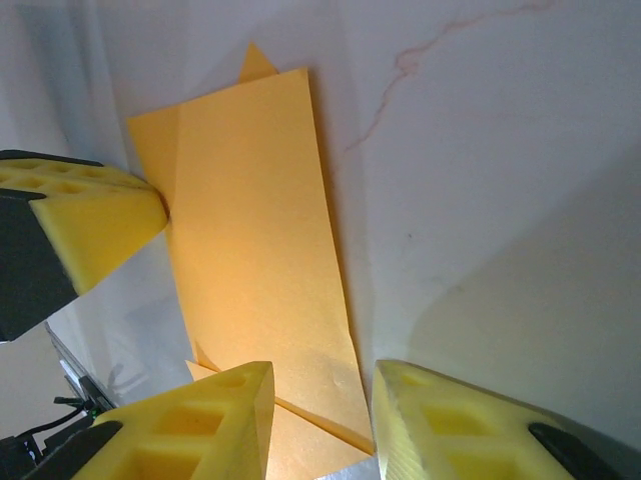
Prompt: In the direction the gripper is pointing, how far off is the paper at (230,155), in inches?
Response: Approx. 1.5 in.

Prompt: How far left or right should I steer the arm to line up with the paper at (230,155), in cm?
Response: Maybe 2.6 cm left.

